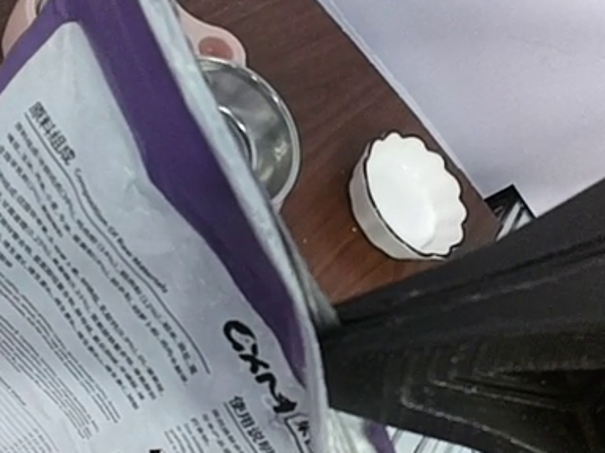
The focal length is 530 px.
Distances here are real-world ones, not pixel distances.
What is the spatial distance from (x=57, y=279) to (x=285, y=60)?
0.47 meters

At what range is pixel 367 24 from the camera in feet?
2.24

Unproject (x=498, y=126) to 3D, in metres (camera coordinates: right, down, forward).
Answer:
(0.258, -0.135, 0.662)

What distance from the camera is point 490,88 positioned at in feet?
2.09

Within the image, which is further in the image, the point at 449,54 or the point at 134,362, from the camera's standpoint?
the point at 449,54

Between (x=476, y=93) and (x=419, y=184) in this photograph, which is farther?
(x=476, y=93)

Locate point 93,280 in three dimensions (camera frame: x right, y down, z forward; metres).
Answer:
(-0.053, 0.013, 0.128)

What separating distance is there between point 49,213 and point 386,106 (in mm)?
548

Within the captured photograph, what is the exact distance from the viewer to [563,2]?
20.57 inches

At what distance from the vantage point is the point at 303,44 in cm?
58.8

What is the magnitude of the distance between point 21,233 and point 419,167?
0.47 metres

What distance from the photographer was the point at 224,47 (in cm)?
45.6

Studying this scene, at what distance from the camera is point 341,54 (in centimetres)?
61.9

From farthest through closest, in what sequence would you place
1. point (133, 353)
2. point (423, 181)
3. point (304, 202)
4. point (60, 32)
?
point (423, 181) > point (304, 202) > point (133, 353) > point (60, 32)

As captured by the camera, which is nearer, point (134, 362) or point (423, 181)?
point (134, 362)

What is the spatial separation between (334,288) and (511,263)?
40.4 cm

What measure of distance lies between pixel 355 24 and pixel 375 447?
2.242 ft

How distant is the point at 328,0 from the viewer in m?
0.69

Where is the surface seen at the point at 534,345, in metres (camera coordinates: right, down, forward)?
(0.034, 0.017, 0.071)

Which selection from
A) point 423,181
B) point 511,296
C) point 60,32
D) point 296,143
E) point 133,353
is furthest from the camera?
point 423,181

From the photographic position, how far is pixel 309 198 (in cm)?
50.8

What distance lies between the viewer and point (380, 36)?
68.5 cm
